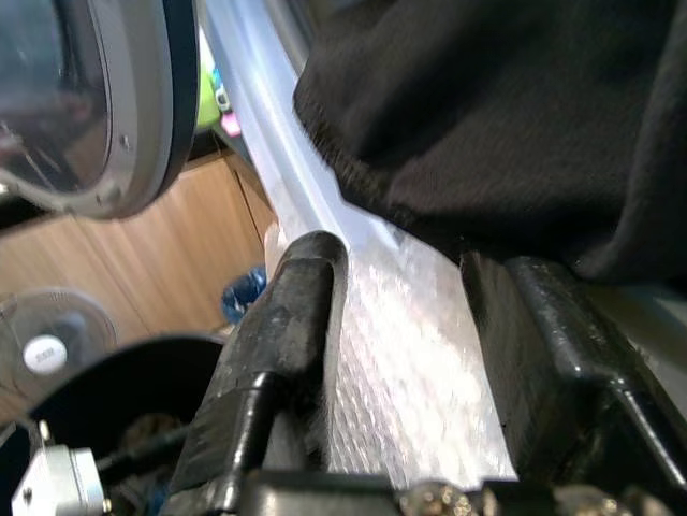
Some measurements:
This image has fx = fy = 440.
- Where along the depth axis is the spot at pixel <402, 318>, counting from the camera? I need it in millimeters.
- around 155mm
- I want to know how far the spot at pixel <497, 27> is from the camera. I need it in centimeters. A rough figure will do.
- around 7cm
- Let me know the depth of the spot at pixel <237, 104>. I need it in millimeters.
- around 220mm
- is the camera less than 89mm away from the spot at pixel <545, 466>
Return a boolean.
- true
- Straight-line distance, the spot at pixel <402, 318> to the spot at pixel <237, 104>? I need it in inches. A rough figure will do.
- around 6in
